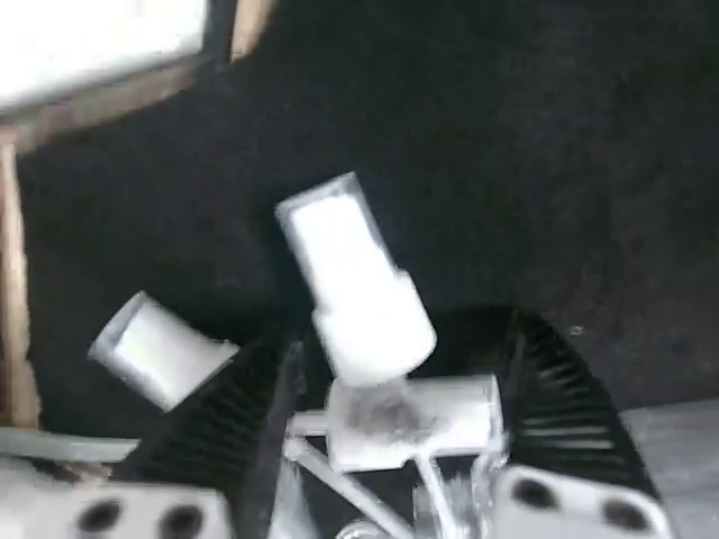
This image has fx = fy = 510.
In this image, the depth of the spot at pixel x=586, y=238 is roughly 4.7 inches.
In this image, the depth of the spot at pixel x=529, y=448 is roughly 3.4 inches.
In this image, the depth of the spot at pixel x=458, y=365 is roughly 5.5 inches.
